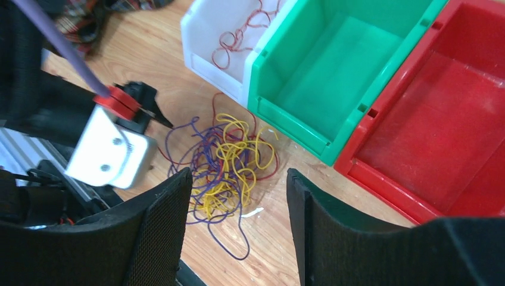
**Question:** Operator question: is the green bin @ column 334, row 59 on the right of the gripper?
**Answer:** Yes.

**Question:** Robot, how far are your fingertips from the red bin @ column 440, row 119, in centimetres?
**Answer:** About 24.0cm.

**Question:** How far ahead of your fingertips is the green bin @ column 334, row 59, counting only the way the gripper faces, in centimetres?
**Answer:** About 20.0cm.

